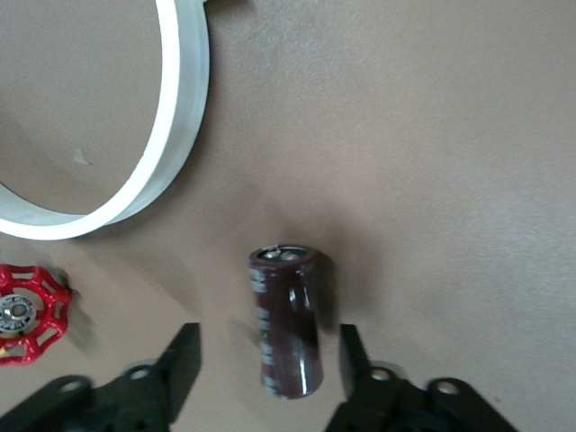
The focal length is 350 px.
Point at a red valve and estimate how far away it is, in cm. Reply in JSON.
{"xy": [34, 301], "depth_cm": 18.0}
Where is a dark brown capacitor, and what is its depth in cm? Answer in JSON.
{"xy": [283, 269], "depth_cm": 14.3}
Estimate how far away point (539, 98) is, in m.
0.131
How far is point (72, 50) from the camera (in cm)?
16.6
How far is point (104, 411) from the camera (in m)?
0.103
